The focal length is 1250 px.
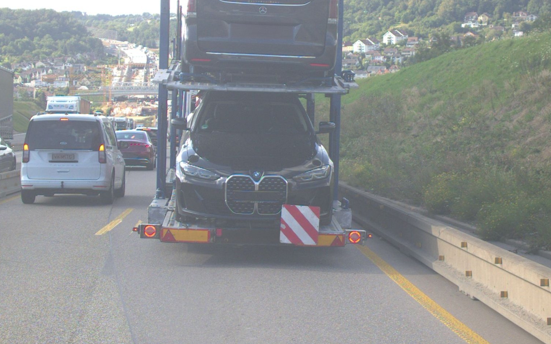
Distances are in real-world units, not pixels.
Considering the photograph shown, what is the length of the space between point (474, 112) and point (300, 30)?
36.2 metres

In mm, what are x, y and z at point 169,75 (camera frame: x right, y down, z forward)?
(-1341, -1213, 15814)

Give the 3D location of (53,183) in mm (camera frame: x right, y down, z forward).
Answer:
(-4250, 209, 23842)

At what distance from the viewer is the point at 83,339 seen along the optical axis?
924cm

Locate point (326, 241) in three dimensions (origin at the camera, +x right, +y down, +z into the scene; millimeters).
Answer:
(553, 740, 13489)

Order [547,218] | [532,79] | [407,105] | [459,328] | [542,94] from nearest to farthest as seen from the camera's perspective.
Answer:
[459,328] → [547,218] → [542,94] → [532,79] → [407,105]

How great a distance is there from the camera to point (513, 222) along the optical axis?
695 inches

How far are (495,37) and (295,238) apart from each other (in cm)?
5411

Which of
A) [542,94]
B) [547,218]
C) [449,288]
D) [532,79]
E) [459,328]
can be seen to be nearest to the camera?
[459,328]

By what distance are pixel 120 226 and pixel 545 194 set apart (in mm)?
7192

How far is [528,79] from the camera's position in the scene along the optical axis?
49.3m

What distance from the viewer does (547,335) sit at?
29.5 feet

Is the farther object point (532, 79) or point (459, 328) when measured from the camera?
point (532, 79)

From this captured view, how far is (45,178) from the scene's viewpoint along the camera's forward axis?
2389 cm

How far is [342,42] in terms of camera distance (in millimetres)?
14163

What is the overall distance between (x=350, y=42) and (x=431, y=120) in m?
41.1

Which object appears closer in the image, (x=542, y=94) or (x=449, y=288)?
(x=449, y=288)

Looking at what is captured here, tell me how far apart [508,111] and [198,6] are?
31.2 m

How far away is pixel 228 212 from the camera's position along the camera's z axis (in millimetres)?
13808

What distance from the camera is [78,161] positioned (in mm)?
24003

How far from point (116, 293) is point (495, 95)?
3874cm

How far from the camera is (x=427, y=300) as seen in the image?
1157 cm

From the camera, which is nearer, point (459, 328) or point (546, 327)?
point (546, 327)
